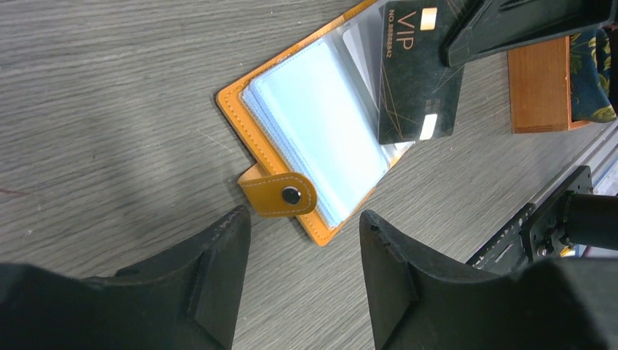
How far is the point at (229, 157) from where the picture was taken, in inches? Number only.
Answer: 6.4
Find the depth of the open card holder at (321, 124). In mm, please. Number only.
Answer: 178
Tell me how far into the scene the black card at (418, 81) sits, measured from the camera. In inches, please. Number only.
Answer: 7.5
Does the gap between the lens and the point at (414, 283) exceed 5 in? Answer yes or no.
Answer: No
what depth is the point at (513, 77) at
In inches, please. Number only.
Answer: 12.5
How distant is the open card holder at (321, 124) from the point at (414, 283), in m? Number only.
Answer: 0.119
